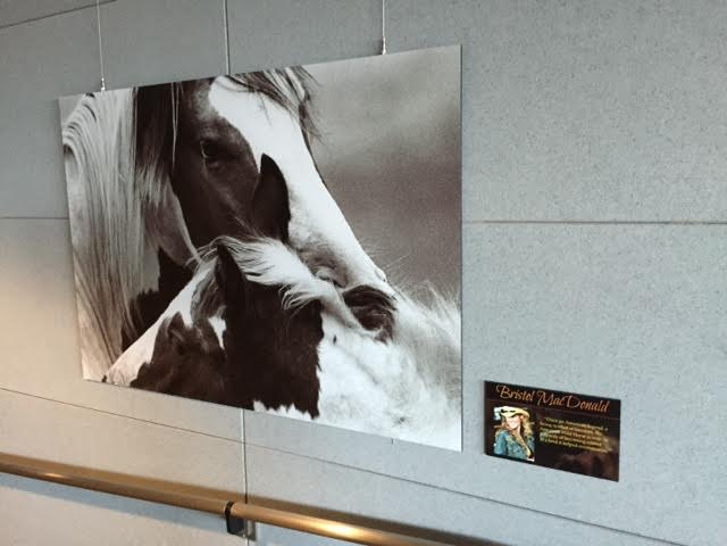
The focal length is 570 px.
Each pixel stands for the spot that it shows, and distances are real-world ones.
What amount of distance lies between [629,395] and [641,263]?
326mm

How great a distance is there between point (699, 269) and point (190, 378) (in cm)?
164

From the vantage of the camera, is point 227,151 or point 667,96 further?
point 227,151

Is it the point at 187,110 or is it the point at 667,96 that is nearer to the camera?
the point at 667,96

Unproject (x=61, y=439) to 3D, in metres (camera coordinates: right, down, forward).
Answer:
(-1.31, 0.73, 2.47)

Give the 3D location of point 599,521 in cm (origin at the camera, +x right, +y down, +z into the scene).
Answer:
(61, 64, 147)

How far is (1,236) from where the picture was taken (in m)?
2.45

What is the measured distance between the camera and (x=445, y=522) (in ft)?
5.52

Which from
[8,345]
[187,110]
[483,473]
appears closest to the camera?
[483,473]

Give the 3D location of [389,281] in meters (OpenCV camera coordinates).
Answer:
(0.07, 0.02, 1.64)

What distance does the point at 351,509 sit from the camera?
184 centimetres

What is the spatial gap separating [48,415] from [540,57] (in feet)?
7.91

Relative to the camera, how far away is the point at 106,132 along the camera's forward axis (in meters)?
2.08

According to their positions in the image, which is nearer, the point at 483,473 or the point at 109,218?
the point at 483,473

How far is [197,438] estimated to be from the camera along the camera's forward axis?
2133 millimetres

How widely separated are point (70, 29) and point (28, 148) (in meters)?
0.52

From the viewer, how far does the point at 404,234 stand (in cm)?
159

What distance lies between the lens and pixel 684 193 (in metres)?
1.30

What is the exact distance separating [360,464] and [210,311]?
0.72m

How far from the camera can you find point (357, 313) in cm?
170

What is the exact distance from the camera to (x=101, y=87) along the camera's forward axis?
2.11 metres

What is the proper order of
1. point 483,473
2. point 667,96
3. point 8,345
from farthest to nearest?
point 8,345
point 483,473
point 667,96

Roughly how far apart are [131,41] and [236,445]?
1491 mm
